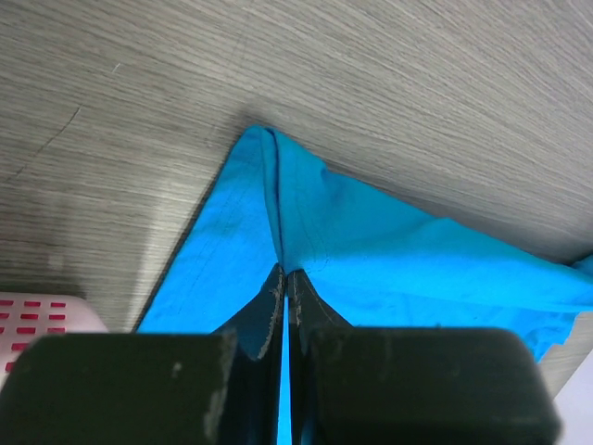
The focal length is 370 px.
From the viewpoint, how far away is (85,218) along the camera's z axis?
0.608 feet

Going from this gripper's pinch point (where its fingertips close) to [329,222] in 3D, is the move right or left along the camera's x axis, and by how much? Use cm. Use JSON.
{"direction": "right", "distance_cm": 2.4}

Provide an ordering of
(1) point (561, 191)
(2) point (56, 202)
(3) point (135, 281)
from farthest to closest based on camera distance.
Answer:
1. (1) point (561, 191)
2. (3) point (135, 281)
3. (2) point (56, 202)

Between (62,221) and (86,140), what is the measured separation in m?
0.044

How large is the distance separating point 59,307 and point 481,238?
1.022 ft

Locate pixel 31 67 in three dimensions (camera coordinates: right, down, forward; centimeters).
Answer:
(-11.0, -6.5, 14.9)

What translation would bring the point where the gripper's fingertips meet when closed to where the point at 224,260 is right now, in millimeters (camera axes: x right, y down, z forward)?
(-43, 5, 81)

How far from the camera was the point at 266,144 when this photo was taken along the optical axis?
20.4 centimetres

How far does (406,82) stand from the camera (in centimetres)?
23.4

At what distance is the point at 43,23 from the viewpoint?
14.5 cm

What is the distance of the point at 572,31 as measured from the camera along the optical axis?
0.280 m

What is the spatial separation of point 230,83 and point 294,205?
2.93 inches

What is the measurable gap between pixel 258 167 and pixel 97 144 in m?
0.082

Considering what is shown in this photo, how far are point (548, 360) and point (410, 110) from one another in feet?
1.959

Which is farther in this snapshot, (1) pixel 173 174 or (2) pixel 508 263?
(2) pixel 508 263

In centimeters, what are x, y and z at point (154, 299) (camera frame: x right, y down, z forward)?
(-8.7, 4.6, 22.1)

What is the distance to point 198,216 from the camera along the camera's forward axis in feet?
0.690

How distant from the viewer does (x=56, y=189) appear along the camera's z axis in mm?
173

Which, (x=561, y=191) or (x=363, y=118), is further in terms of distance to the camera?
(x=561, y=191)

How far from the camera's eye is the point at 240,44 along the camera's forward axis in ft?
0.592

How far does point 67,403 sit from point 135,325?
218 mm

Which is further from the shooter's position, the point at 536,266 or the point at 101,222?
the point at 536,266

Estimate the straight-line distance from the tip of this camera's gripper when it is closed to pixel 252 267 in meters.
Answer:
0.097

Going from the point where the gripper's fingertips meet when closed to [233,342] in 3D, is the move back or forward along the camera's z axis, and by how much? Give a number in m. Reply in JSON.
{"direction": "back", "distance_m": 0.113}

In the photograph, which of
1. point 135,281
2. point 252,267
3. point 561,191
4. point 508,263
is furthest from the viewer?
point 561,191

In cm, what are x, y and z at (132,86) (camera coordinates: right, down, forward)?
(-7.7, -6.4, 16.8)

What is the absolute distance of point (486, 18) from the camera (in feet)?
0.783
